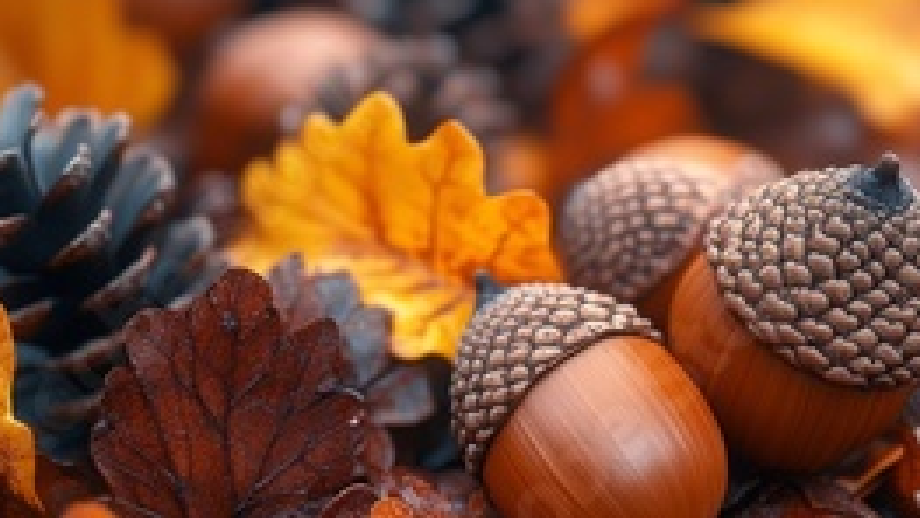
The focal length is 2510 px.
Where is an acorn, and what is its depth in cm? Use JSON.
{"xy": [816, 313], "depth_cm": 21.3}
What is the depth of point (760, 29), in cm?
31.0
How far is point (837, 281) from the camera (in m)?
0.213
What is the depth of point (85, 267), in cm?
22.6
